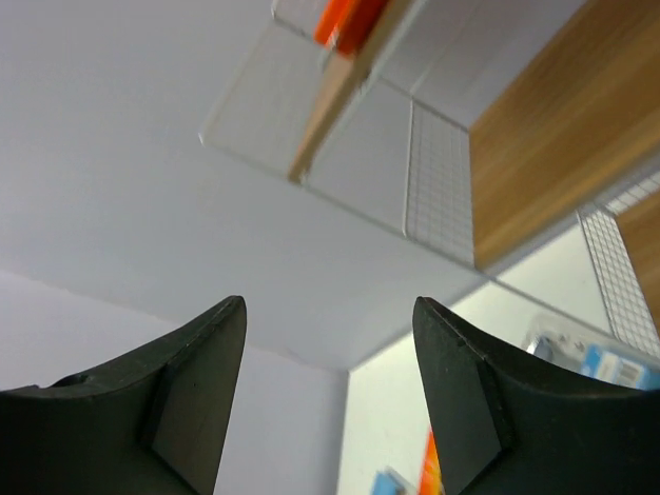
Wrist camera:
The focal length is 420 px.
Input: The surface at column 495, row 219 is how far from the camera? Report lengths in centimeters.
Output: 33.8 centimeters.
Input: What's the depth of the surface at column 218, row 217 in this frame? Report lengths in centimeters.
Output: The camera is 66.9 centimeters from the surface at column 218, row 217.
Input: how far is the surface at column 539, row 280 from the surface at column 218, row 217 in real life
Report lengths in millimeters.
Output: Around 498 millimeters, point to point.
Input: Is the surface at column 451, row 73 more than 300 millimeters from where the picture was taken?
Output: yes
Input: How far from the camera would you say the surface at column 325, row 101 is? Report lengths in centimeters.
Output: Around 26.1 centimeters.
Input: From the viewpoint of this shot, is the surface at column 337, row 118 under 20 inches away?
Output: yes
